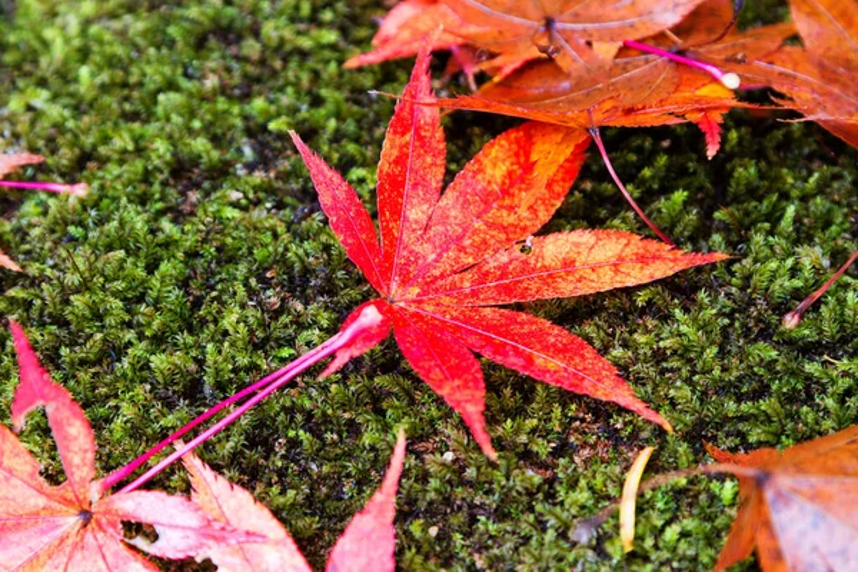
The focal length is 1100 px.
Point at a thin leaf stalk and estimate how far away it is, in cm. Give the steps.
Location: (242, 409)
Edge pixels: (102, 489), (379, 315)
Size in pixels = sqrt((379 - 102)^2 + (489 - 315)^2) = 327 px
Real size ≈ 4.0 cm
Distance from the camera = focal length * real size / size in pixels = 1100 * 4.0 / 327 = 13.5 cm
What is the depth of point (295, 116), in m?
0.175
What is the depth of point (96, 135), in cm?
17.3
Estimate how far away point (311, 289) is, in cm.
15.5
